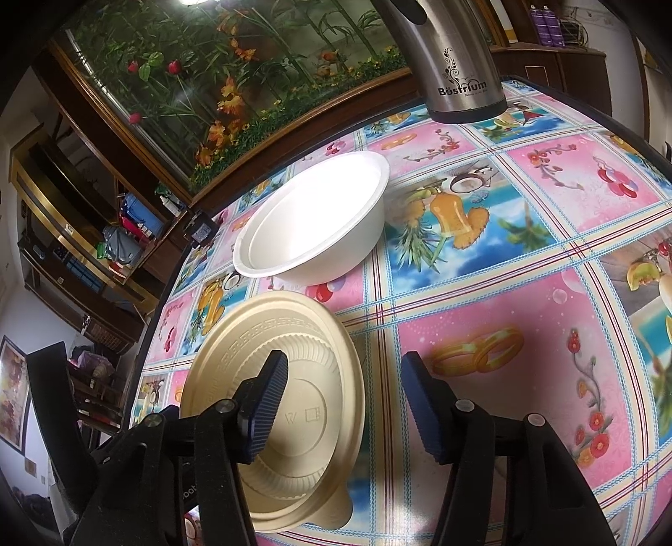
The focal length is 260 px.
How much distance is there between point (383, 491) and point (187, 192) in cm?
156.2

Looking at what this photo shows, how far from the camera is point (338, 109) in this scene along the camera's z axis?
0.89m

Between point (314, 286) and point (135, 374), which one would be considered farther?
point (135, 374)

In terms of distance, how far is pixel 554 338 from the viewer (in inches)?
4.05

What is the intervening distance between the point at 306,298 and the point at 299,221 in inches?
5.62

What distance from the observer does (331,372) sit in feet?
0.53

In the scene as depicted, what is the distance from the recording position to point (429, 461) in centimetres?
10.4

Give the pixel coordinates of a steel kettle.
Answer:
(458, 63)

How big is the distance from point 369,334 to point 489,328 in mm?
76

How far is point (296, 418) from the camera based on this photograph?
6.15 inches

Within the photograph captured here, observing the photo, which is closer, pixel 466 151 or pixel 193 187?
pixel 466 151

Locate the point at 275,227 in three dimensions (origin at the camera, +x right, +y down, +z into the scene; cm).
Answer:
(-6.9, -6.3, 25.3)

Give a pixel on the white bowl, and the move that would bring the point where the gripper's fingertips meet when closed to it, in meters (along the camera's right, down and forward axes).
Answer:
[336, 235], offset (-0.005, -0.068, 0.021)

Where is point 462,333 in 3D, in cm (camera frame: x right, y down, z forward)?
(6.9, 2.6, 13.6)

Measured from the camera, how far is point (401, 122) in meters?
0.35

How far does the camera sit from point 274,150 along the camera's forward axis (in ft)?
3.41

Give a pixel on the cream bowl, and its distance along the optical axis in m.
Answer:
(261, 332), 0.179 m

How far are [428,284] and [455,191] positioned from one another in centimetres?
10.1

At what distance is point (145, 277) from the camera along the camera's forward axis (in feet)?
5.53

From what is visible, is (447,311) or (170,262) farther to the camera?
(170,262)
